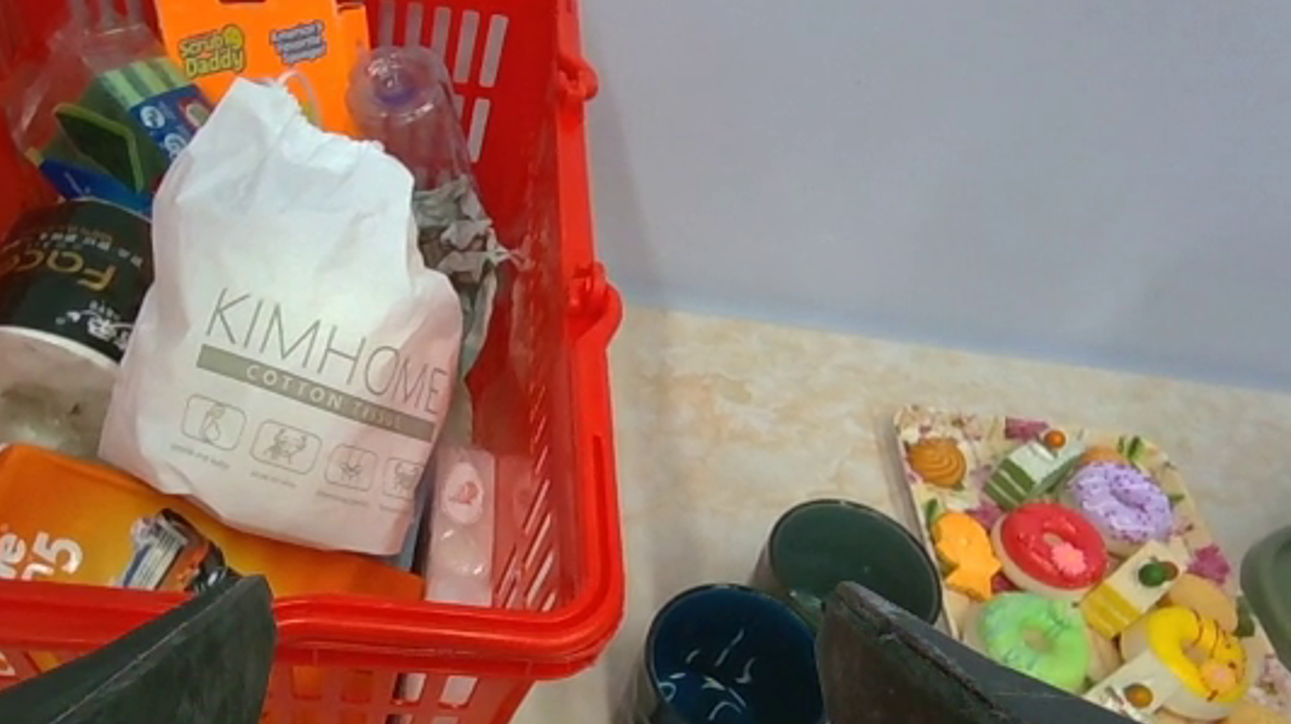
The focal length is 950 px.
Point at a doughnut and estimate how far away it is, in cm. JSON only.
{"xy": [1049, 550], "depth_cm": 57.6}
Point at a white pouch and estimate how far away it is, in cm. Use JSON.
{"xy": [287, 376], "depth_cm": 34.3}
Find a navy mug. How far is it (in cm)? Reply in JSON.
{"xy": [732, 635], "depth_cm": 47.6}
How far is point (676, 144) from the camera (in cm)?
64.0
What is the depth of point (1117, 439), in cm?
69.2
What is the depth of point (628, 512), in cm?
59.1
